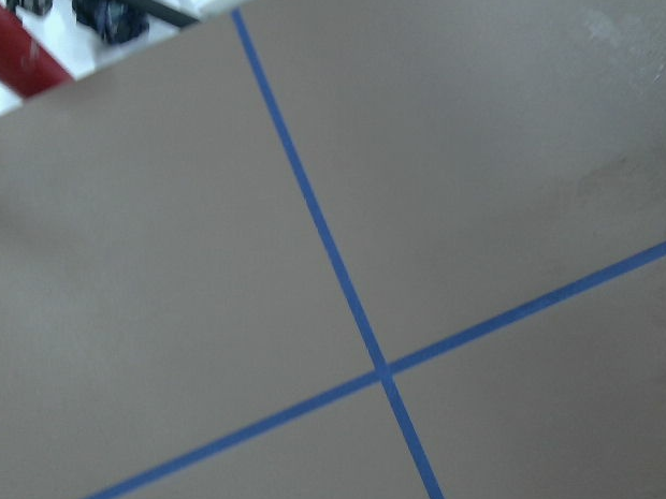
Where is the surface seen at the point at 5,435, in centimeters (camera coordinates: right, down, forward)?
(-30.1, 17.1, 45.8)

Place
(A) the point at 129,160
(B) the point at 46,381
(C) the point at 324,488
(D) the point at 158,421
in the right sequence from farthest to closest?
(A) the point at 129,160 → (B) the point at 46,381 → (D) the point at 158,421 → (C) the point at 324,488

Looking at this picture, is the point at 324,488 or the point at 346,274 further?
the point at 346,274

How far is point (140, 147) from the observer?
0.542m

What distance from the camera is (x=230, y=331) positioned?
455mm

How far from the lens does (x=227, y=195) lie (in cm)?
50.6

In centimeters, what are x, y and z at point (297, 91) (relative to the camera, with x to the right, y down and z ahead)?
(-3.9, -17.0, 53.6)

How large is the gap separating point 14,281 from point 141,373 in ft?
0.600

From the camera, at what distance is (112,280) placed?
0.495 meters

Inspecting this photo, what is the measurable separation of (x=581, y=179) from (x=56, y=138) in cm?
55.3

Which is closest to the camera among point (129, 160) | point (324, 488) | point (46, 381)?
point (324, 488)

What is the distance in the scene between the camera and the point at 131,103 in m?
0.566

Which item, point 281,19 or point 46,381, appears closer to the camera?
point 46,381

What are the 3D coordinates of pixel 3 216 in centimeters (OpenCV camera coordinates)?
(-35.8, -3.6, 54.3)

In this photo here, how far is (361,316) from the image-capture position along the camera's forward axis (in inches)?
17.29

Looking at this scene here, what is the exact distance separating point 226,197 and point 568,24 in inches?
15.44

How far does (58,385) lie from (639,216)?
0.545 m

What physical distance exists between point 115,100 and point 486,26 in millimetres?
417

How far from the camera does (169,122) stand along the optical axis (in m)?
0.551

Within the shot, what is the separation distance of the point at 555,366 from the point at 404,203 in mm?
190

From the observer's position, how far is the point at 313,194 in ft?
1.608

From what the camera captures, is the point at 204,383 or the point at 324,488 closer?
the point at 324,488

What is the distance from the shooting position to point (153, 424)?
0.438 m
